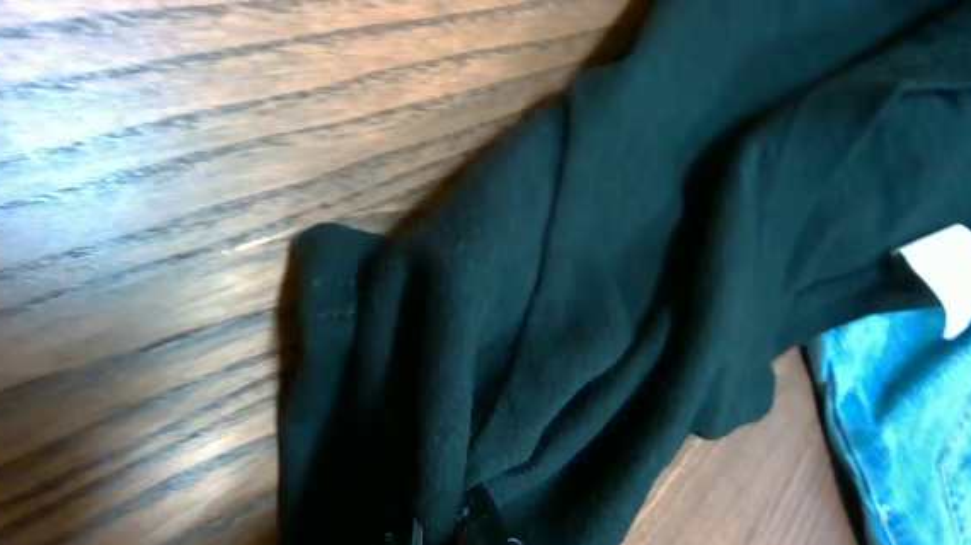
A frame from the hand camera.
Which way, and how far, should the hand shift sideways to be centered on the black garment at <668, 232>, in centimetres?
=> right 6.8
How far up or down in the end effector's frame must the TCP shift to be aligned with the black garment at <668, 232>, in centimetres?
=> up 2.0
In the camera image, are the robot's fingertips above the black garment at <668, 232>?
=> no
